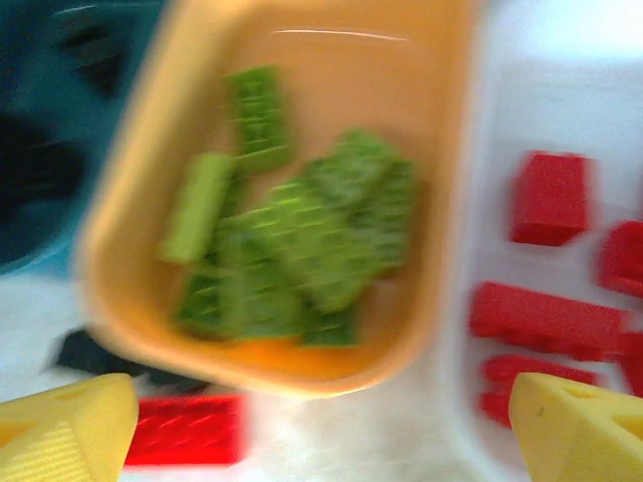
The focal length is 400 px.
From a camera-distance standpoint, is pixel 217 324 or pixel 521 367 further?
pixel 217 324

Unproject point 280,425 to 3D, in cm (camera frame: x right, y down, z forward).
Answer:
(-2.2, 9.6, 21.0)

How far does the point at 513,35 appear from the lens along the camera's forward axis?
20.6 cm

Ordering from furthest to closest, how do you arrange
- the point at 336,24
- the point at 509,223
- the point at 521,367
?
the point at 336,24 → the point at 509,223 → the point at 521,367

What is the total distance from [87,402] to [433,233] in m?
0.135

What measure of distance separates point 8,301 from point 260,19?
0.250 m

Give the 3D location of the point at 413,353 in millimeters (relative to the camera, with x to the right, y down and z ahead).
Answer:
(35, 41, 150)

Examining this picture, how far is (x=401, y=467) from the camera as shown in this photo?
19.7cm

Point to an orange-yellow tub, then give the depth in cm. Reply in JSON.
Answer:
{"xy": [131, 161], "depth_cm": 19.8}

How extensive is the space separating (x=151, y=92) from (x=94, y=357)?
0.460 ft

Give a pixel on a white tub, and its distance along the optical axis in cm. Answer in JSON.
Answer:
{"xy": [563, 90], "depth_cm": 24.1}

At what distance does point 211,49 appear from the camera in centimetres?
25.2

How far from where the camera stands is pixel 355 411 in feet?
0.681

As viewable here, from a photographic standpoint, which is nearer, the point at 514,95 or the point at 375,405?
the point at 375,405

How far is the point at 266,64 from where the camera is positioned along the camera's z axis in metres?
0.274

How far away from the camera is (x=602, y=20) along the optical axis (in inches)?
7.93

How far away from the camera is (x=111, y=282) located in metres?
0.188

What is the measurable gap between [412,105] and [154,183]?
163 millimetres

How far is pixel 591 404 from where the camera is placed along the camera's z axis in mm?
74
